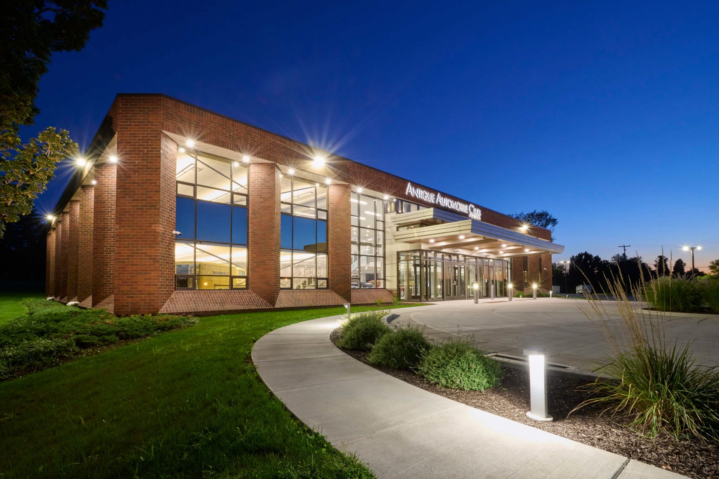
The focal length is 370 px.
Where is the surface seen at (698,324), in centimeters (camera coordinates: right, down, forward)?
(1067, 268, 1177)

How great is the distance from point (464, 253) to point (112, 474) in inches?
1234

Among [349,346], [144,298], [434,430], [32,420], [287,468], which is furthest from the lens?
[144,298]

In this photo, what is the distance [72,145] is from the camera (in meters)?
10.1

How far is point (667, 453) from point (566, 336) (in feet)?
22.8

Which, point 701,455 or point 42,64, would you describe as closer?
point 701,455

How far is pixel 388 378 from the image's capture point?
18.1 ft

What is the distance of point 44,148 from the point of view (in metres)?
9.80

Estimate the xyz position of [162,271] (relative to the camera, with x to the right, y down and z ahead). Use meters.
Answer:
(-8.14, 1.32, 15.45)

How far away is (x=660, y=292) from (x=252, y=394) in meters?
17.6

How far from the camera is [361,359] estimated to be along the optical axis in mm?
7043

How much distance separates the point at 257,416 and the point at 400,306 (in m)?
18.1

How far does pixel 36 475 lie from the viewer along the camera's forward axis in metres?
3.12

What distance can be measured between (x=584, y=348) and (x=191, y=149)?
1728 cm

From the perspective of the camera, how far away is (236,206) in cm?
1891

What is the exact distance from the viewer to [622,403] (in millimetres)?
4074

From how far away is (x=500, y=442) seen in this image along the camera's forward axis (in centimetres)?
337

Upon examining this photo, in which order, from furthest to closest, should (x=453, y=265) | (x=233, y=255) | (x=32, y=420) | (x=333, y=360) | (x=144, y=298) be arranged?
(x=453, y=265) > (x=233, y=255) > (x=144, y=298) > (x=333, y=360) > (x=32, y=420)

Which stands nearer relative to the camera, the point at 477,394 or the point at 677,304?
the point at 477,394

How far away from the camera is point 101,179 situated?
62.4 feet

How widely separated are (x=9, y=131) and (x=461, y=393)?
11.0m

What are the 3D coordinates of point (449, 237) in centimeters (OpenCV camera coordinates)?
(608, -16, 2511)

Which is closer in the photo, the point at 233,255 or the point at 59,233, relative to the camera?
the point at 233,255
